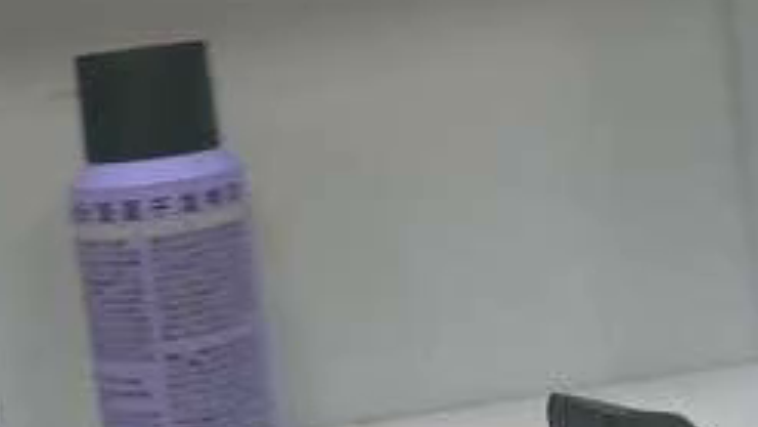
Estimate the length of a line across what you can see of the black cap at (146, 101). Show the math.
Physical span: about 2.5 cm
Edges: (139, 47), (154, 157)
Span in the image = sqrt((154 - 139)^2 + (157 - 47)^2) = 111 px
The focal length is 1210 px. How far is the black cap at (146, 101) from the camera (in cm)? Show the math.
Depth = focal length * physical span / span in the image = 1210 * 2.5 / 111 = 27.3 cm
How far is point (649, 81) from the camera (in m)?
0.340
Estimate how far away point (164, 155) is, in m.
0.278
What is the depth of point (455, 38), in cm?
33.8
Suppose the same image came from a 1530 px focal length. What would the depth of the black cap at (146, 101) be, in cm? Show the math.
Depth = focal length * physical span / span in the image = 1530 * 2.5 / 111 = 34.5 cm
